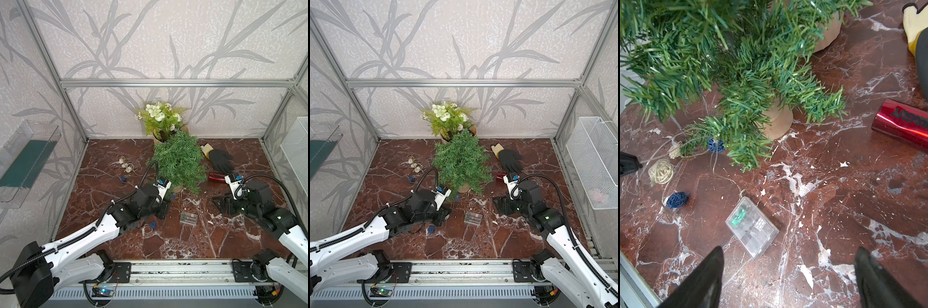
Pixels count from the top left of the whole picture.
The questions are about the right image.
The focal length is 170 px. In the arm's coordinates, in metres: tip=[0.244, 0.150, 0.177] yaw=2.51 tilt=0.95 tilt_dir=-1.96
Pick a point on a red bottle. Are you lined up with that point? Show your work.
Red bottle: pixel (925, 133)
Spot straight below the gripper: (826, 248)
Gap right in the image ≈ 0.141 m
Gap up in the image ≈ 0.124 m
Image right, in the arm's axes = (cos(yaw), sin(yaw)) = (cos(2.51), sin(2.51)) = (-0.807, 0.590)
Image up, in the arm's axes = (-sin(yaw), cos(yaw)) = (-0.590, -0.807)
Move = gap right * image right + gap up * image up = 0.141 * (-0.807, 0.590) + 0.124 * (-0.590, -0.807) = (-0.187, -0.017) m
Goal = tip + move = (0.244, 0.150) + (-0.187, -0.017) = (0.057, 0.133) m
Length of the move = sqrt((-0.187)^2 + (-0.017)^2) = 0.188 m
Lined up (within 0.02 m)? 0.188 >= 0.02, so no
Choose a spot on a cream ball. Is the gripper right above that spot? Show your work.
Cream ball: pixel (661, 171)
Spot straight below the gripper: (826, 248)
Gap right in the image ≈ -0.365 m
Gap up in the image ≈ 0.145 m
Image right, in the arm's axes = (cos(yaw), sin(yaw)) = (cos(2.51), sin(2.51)) = (-0.807, 0.590)
Image up, in the arm's axes = (-sin(yaw), cos(yaw)) = (-0.590, -0.807)
Move = gap right * image right + gap up * image up = -0.365 * (-0.807, 0.590) + 0.145 * (-0.590, -0.807) = (0.209, -0.332) m
Goal = tip + move = (0.244, 0.150) + (0.209, -0.332) = (0.453, -0.182) m
Length of the move = sqrt(0.209^2 + (-0.332)^2) = 0.392 m
Lined up (within 0.02 m)? 0.392 >= 0.02, so no
